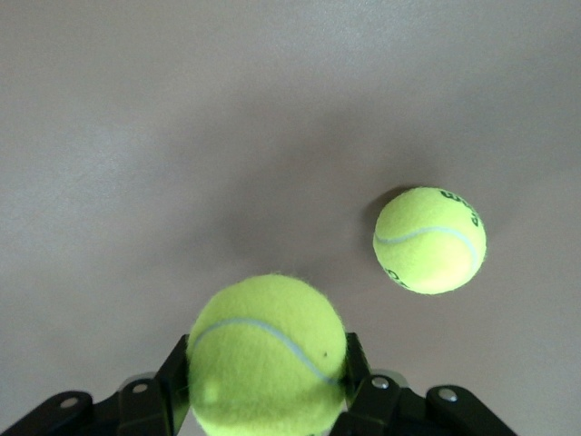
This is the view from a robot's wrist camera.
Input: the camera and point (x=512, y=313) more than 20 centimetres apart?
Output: yes
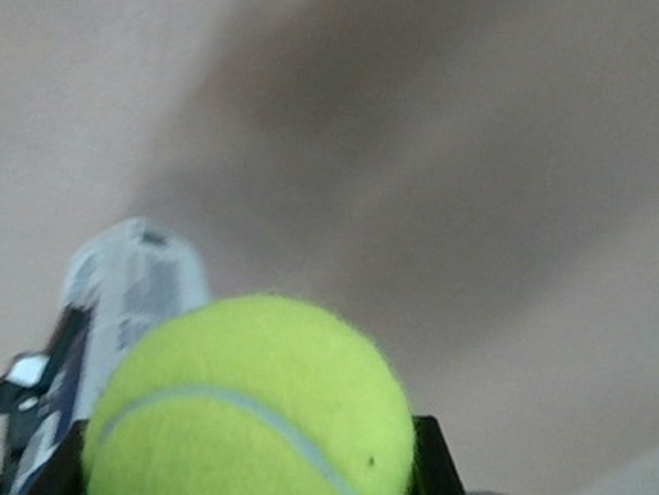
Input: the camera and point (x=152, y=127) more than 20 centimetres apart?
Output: yes
